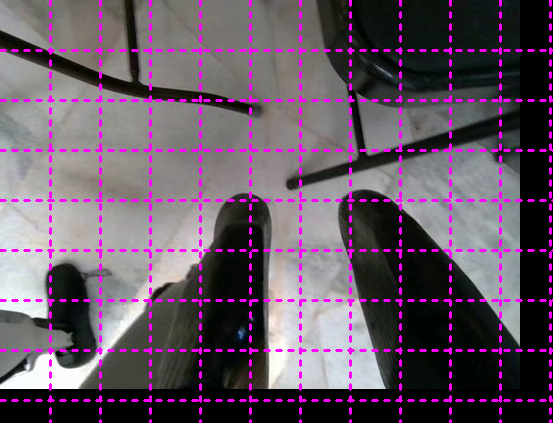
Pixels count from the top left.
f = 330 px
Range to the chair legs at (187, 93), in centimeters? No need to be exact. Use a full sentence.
The distance between the lens and the chair legs at (187, 93) is 54 centimetres.
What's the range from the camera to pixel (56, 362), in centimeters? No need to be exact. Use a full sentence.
Measured from the camera, pixel (56, 362) is 62 centimetres away.
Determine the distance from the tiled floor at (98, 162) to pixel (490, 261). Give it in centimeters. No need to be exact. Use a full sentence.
The actual distance between the tiled floor at (98, 162) and pixel (490, 261) is close to 81 centimetres.
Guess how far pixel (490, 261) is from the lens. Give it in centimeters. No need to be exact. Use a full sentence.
Along the camera's viewing axis, pixel (490, 261) is 66 centimetres out.
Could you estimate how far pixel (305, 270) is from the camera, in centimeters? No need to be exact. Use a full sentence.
The distance between the camera and pixel (305, 270) comes out to 64 centimetres.
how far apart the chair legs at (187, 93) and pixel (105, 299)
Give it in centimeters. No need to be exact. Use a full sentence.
The direct distance between the chair legs at (187, 93) and pixel (105, 299) works out to 42 centimetres.
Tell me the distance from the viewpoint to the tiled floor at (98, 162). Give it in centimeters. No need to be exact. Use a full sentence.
The camera is separated from the tiled floor at (98, 162) by 64 centimetres.
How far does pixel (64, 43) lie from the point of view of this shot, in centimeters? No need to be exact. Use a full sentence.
In this image, the depth of pixel (64, 43) is roughly 65 centimetres.
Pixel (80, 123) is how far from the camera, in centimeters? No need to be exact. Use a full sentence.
Pixel (80, 123) has a depth from the camera of 64 centimetres.
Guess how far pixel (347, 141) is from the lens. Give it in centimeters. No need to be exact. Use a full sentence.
From where the picture was taken, pixel (347, 141) is about 65 centimetres away.
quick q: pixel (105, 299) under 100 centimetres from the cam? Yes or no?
yes
